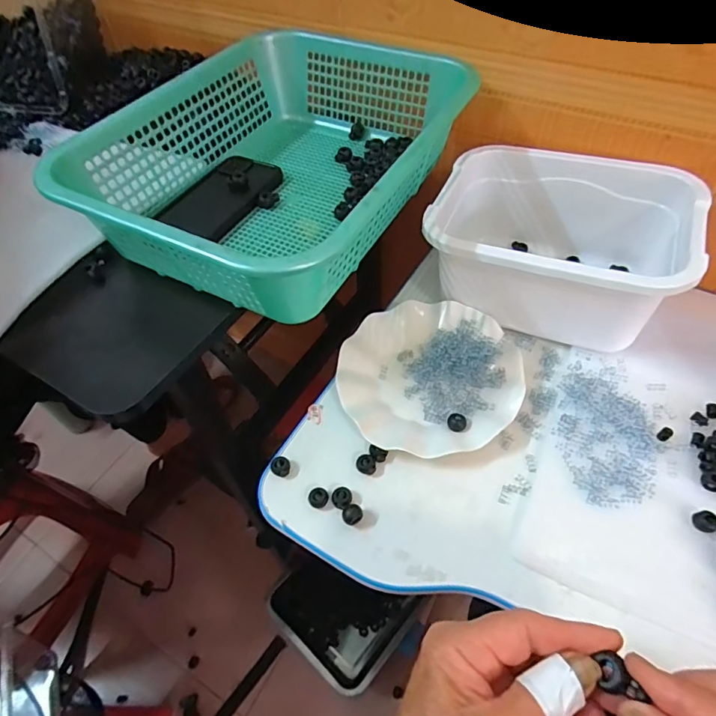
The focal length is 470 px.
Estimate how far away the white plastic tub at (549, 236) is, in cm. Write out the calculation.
Endpoints: (421, 231), (707, 269)
Physical size ≈ 31.3 cm
Apparent size = sqrt((707 - 421)^2 + (269 - 231)^2) = 289 px
Depth = focal length * physical size / apparent size = 470 * 31.3 / 289 = 50.9 cm
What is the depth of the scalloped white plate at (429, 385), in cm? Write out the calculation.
Endpoints: (335, 379), (525, 379)
Physical size ≈ 19.6 cm
Apparent size = 525 - 335 = 190 px
Depth = focal length * physical size / apparent size = 470 * 19.6 / 190 = 48.5 cm
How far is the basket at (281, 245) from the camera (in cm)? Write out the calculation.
Endpoints: (34, 179), (479, 78)
Physical size ≈ 47.6 cm
Apparent size = sqrt((479 - 34)^2 + (179 - 78)^2) = 456 px
Depth = focal length * physical size / apparent size = 470 * 47.6 / 456 = 49.1 cm
